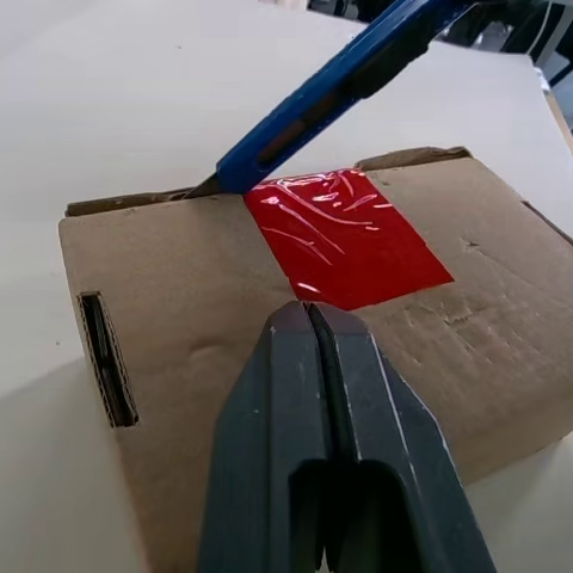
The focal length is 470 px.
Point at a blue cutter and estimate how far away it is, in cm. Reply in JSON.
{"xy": [402, 30], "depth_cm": 10.4}
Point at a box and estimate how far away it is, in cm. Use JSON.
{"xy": [519, 340], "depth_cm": 10.8}
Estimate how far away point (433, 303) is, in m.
0.111
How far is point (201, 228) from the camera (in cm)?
12.1
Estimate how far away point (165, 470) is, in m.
0.082
